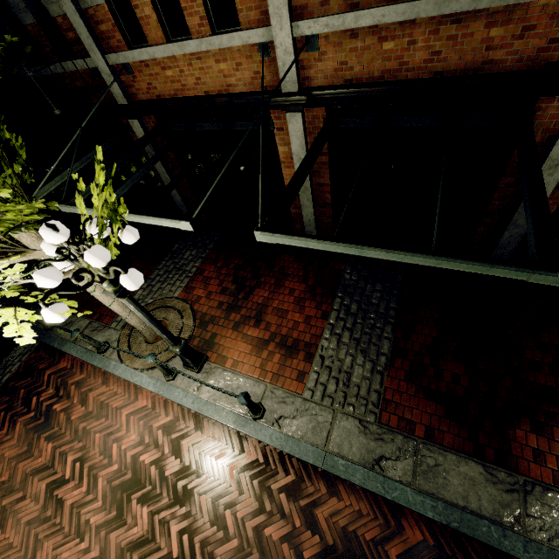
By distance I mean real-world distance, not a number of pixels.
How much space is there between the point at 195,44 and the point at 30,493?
831 centimetres

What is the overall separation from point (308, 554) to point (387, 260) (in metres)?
5.30

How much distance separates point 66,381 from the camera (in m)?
6.22

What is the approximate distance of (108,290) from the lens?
3662 millimetres

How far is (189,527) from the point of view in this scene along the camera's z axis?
421 cm

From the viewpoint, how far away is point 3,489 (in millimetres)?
5066

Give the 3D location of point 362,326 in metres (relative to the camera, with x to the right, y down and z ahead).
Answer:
(1.63, 0.92, 5.50)

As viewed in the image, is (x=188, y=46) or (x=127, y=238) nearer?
(x=127, y=238)

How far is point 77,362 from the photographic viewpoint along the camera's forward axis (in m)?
6.49

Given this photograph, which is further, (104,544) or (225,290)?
(225,290)

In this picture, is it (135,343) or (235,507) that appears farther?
(135,343)

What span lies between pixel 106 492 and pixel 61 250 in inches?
168

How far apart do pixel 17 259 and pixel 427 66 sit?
6.37m

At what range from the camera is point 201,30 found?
181 inches

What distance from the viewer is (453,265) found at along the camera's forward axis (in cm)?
268

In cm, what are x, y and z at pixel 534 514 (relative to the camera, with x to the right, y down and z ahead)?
(319, 295, 350)

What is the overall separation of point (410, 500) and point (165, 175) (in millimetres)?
8412

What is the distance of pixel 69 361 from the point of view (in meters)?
6.55

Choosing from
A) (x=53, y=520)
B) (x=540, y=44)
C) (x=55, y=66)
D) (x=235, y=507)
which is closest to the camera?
(x=540, y=44)

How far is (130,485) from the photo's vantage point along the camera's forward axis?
4.71 metres

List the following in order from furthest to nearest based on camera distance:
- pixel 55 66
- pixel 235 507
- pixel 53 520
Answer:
pixel 55 66, pixel 53 520, pixel 235 507

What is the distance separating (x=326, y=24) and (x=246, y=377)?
226 inches

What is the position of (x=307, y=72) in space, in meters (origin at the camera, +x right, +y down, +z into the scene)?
(0.46, -3.34, 4.50)
